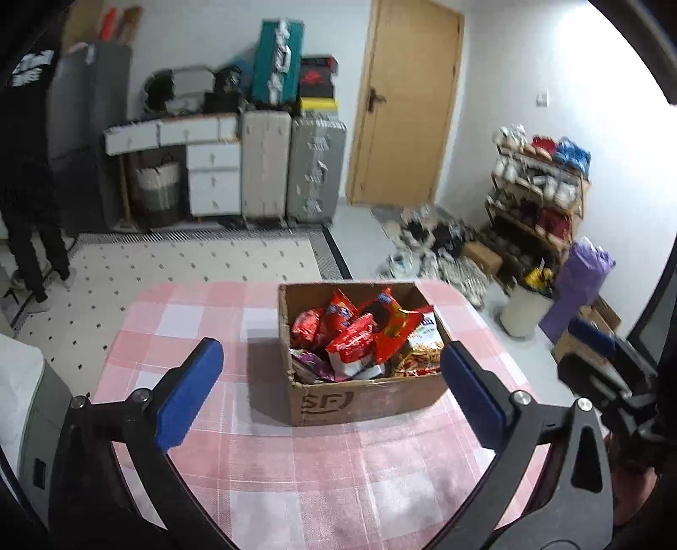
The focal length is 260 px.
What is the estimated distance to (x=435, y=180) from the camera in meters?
2.848

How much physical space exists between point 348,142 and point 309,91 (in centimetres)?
79.7

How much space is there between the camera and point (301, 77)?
1568 millimetres

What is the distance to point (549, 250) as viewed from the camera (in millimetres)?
1482

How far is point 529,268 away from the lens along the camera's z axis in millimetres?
1573

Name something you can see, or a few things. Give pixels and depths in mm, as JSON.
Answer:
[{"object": "pink-checked table", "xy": [203, 322], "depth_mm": 490}, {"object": "snack-filled cardboard box", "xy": [364, 400], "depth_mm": 308}]

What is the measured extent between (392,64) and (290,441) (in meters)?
2.831

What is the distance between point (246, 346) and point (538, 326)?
2035 millimetres

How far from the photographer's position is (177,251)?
1699mm

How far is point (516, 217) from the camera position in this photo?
1.664m

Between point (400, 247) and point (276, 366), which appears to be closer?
point (276, 366)

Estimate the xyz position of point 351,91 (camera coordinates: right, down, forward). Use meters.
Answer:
(0.179, -1.643, 2.010)

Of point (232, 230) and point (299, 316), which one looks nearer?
point (299, 316)

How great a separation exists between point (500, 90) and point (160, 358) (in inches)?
120.93

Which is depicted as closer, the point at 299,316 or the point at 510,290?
the point at 299,316

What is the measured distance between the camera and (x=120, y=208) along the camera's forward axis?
1.702m

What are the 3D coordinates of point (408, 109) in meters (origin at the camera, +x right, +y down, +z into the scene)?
(0.794, -1.649, 2.256)

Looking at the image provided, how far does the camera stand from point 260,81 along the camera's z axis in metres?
1.408
